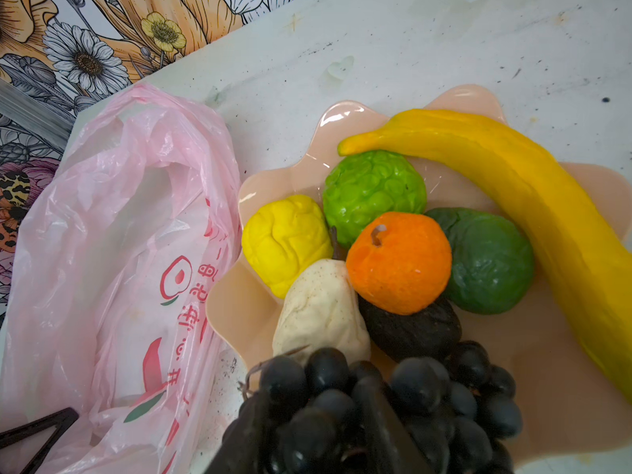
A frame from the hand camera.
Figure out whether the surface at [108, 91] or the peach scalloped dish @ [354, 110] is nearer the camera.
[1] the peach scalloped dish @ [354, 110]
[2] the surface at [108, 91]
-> 1
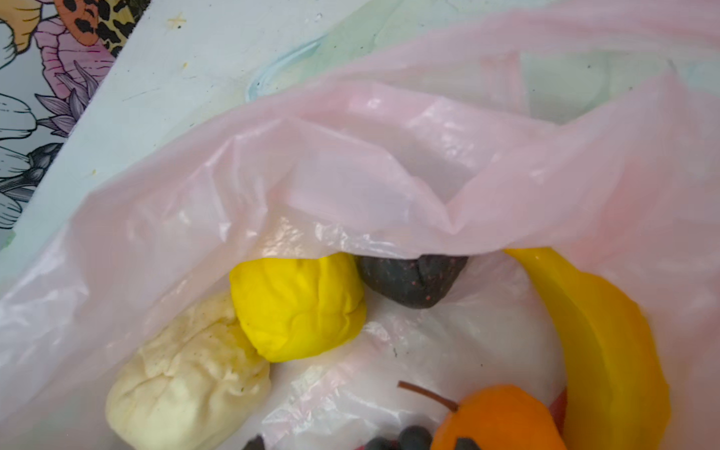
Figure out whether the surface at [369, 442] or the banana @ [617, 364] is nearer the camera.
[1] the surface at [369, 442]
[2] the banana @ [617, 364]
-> 2
